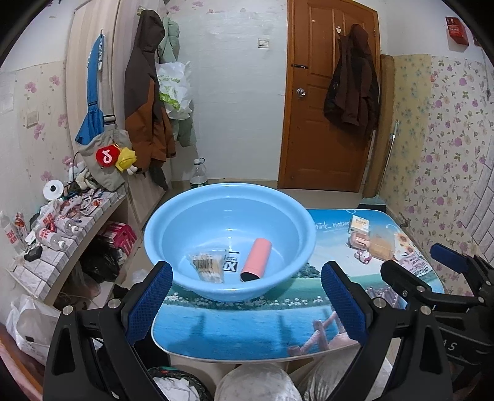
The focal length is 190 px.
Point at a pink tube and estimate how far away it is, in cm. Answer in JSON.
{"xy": [256, 259], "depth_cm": 29.5}
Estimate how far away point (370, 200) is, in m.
1.385
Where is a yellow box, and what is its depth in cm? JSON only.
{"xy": [359, 224], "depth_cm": 39.8}
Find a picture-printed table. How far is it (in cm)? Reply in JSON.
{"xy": [247, 333], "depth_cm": 21.8}
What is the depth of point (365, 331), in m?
0.053
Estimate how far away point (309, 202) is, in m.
1.591
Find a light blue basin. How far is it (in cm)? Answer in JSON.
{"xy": [230, 197], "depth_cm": 38.2}
